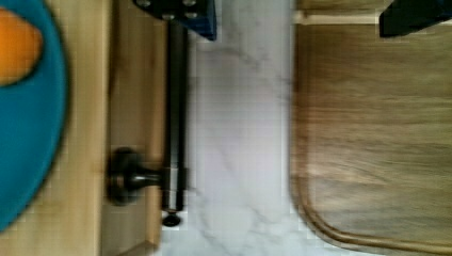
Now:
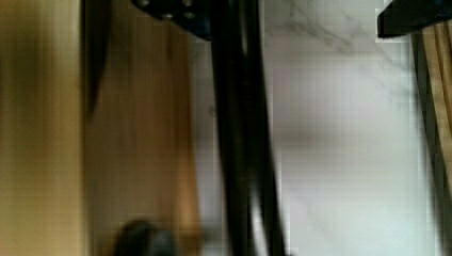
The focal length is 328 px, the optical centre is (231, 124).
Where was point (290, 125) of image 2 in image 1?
[220, 109]
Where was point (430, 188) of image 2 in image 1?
[288, 150]
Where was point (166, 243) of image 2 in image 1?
[135, 159]
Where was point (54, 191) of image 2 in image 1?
[93, 129]
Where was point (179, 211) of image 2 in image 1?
[150, 149]
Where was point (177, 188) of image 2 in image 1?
[150, 137]
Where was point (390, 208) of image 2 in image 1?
[266, 159]
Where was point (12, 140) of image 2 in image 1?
[78, 110]
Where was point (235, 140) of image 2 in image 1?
[168, 116]
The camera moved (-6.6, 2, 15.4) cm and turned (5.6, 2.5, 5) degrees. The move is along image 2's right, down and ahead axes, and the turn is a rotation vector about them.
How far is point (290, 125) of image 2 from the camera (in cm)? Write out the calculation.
In image 1: (220, 109)
Lens distortion: small
Without the rotation = (220, 109) rotated by (-5.6, -2.5, -5) degrees = (206, 143)
Disparity in x = 206 - 290 = -84 px
Pixels from centre = 206 - 231 = -25 px
Depth = (focal length × move right - pixels from centre × move ahead) / disparity = (328 × (-6.6) - (-25) × 15.4) / (-84) = (-2164.8 - (-385)) / (-84) = -1779.8 / (-84) = 21.2 cm
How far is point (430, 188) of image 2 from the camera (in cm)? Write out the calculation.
In image 1: (288, 150)
Lens distortion: small
Without the rotation = (288, 150) rotated by (-5.6, -2.5, -5) degrees = (277, 178)
Disparity in x = 277 - 430 = -153 px
Pixels from centre = 277 - 231 = 46 px
Depth = (focal length × move right - pixels from centre × move ahead) / disparity = (328 × (-6.6) - 46 × 15.4) / (-153) = (-2164.8 - 708.4) / (-153) = -2873.2 / (-153) = 18.8 cm
